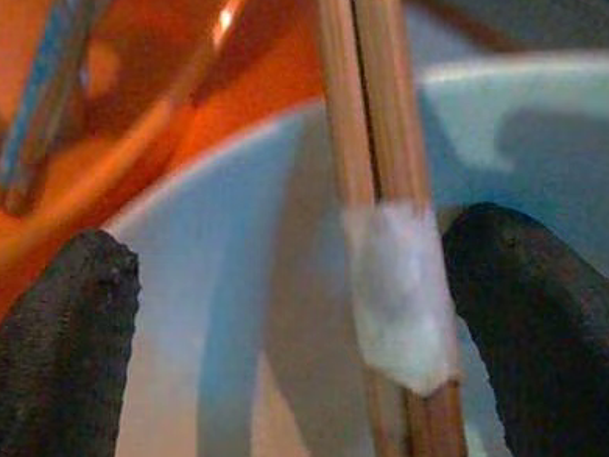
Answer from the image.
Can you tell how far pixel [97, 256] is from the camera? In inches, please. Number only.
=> 3.5
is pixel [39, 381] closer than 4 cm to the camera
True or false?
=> false
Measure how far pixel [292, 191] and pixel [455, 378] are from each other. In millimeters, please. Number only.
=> 45
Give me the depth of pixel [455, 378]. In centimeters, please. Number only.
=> 8.3
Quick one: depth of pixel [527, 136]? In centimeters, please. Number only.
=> 9.8
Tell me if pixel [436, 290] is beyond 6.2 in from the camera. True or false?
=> false
